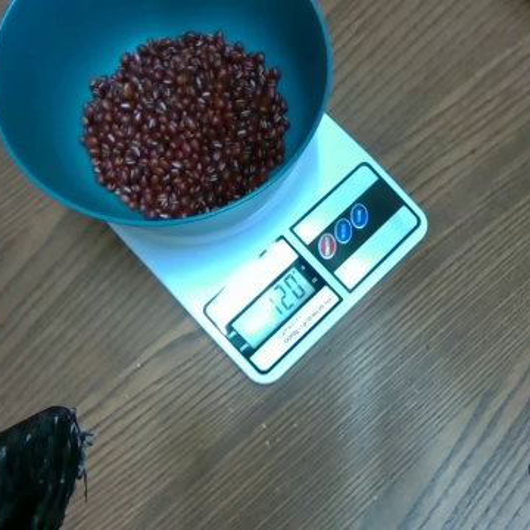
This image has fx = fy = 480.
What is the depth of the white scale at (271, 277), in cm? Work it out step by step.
Physical span: about 15.1 cm
Edge pixels: (187, 309), (360, 147)
Apparent span = sqrt((360 - 187)^2 + (309 - 147)^2) = 237 px
Distance from the camera = focal length * physical span / apparent span = 480 * 15.1 / 237 = 30.6 cm
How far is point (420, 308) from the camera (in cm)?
31.5
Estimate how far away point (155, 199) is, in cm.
27.3
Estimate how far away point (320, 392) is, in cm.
30.2
